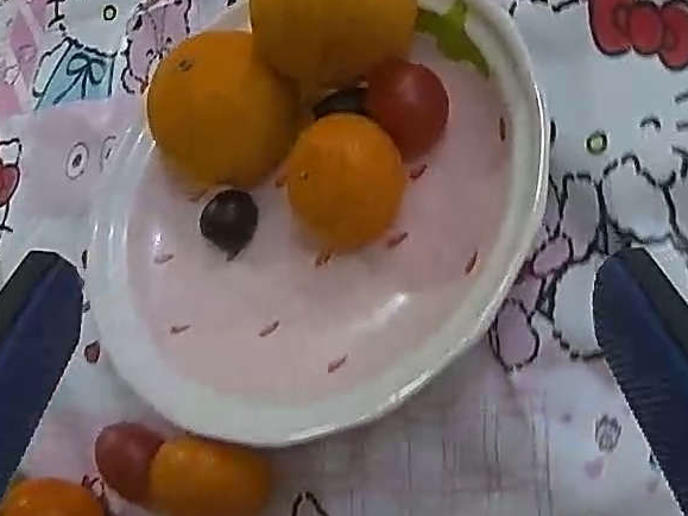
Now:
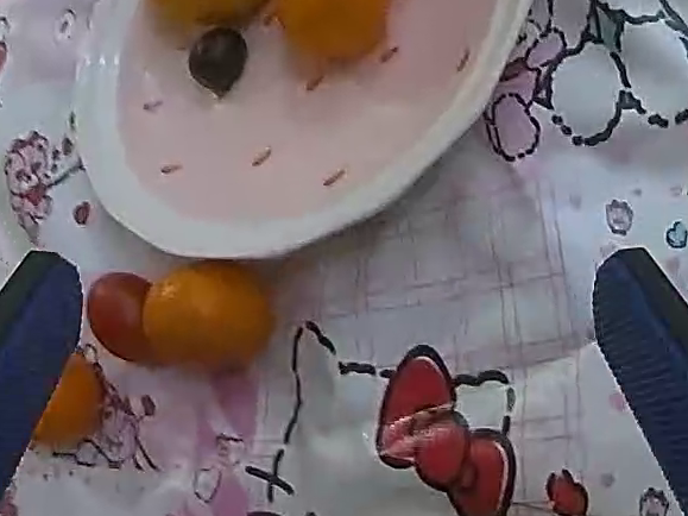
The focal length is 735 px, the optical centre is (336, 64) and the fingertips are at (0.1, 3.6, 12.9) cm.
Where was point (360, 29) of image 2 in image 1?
[371, 220]
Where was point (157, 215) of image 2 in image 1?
[164, 380]
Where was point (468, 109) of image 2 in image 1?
[473, 324]
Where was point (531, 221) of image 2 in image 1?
[523, 432]
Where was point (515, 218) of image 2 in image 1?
[508, 427]
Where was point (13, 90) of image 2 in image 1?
[25, 219]
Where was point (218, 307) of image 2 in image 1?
[222, 467]
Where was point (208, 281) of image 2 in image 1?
[213, 447]
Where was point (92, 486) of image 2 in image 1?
out of view
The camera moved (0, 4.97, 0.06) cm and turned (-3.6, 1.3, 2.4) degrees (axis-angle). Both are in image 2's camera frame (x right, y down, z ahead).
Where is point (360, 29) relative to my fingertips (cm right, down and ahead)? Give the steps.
Same point in image 1: (371, 220)
Lens distortion: small
With the camera's turn undone = (371, 220) rotated by (3.6, -1.3, -2.4) degrees = (359, 171)
Parallax in y = 171 - 29 = 142 px
Pixels from centre = 171 - 64 = 107 px
Depth = (focal length * move down - pixels from centre * move ahead) / parallax = (735 * 4.97 - 107 * 0.06) / 142 = (3652.95 - 6.42) / 142 = 3646.53 / 142 = 25.7 cm
Right of the camera = (x - centre x) * depth / focal length = (360 - 336) * 25.7 / 735 = 0.8 cm
Down from the camera = (y - centre y) * depth / focal length = (29 - 64) * 25.7 / 735 = -1.2 cm
From the fingertips = (right, down, depth) - fingertips = (0.8, -1.2, 25.7) - (0.1, 3.6, 12.9) = (0.7, -4.8, 12.8) cm
Between the fingers? no
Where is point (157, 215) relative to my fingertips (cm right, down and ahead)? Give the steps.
Same point in image 1: (164, 380)
Lens distortion: too large to triangulate
Estimated depth: about 25.2 cm
Right of the camera: about -6.4 cm
Down from the camera: about 5.4 cm
From the fingertips = (right, down, depth) - fingertips = (-6.4, 5.4, 25.2) - (0.1, 3.6, 12.9) = (-6.5, 1.8, 12.3) cm
Between the fingers? no
